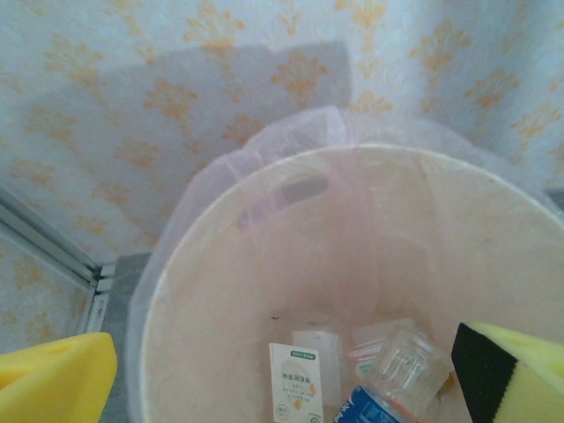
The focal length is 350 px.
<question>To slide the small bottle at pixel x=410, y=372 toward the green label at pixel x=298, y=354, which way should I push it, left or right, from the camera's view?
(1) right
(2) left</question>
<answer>2</answer>
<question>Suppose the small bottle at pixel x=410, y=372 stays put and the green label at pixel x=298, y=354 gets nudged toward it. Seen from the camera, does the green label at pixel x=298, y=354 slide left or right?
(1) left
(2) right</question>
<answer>2</answer>
